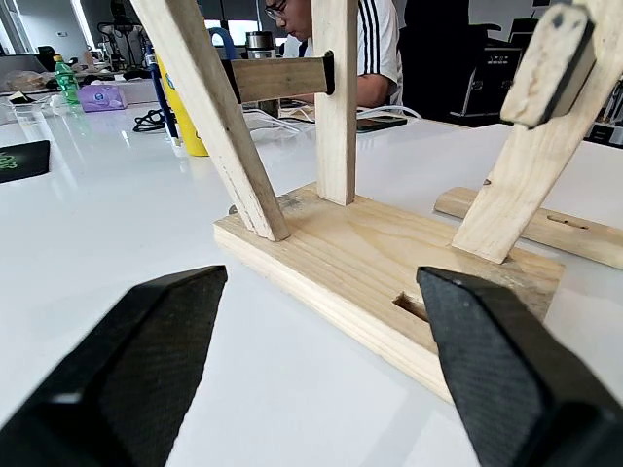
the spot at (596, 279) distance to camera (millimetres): 221
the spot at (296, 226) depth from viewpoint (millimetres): 244
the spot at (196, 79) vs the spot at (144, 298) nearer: spot at (144, 298)
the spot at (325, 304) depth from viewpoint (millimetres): 183
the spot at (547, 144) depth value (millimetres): 148
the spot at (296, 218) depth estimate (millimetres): 254
